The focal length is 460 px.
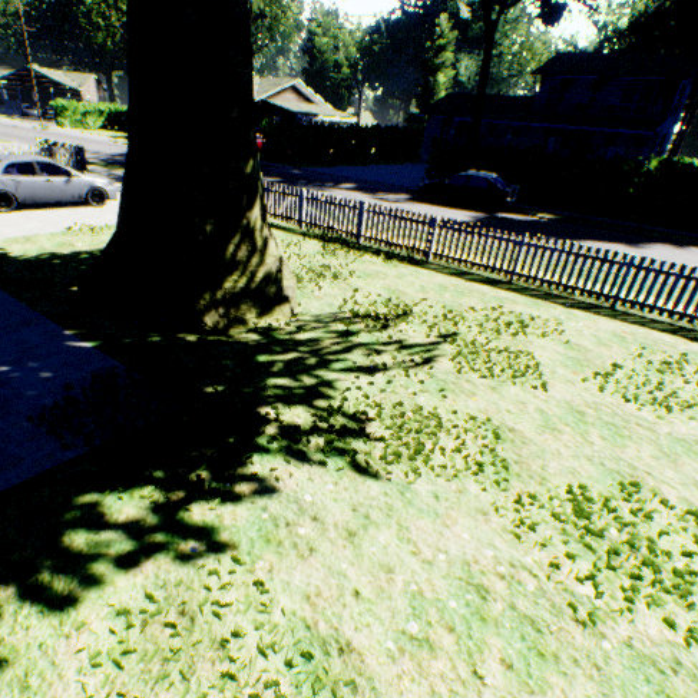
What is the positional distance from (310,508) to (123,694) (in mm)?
2245

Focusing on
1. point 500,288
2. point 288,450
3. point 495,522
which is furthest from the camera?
point 500,288

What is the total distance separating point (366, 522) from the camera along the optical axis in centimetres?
461

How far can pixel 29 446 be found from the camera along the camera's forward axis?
4.93 metres

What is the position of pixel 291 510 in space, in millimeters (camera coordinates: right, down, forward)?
(-602, 1684, 4609)

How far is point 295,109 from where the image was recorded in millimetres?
47162

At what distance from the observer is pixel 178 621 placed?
340 centimetres

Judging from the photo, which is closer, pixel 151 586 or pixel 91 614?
pixel 91 614

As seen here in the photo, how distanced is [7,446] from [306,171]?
31742mm

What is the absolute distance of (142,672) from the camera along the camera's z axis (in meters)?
3.02

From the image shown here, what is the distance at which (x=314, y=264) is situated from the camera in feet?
42.0

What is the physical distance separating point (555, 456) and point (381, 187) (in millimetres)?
25893

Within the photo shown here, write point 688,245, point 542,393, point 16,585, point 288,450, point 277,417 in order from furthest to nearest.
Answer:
point 688,245 > point 542,393 > point 277,417 > point 288,450 > point 16,585

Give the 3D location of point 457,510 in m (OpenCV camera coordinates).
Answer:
(1.15, 1.75, 4.94)

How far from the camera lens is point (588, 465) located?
5.99m

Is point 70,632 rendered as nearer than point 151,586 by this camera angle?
Yes

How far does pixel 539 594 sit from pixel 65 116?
222 feet

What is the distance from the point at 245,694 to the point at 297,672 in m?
0.39

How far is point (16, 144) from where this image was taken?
110ft

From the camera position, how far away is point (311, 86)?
82.7 meters

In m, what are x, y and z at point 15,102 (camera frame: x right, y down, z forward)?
(-52.21, -38.30, 69.84)

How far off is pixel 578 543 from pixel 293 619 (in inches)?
119

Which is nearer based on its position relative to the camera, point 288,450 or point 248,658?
point 248,658
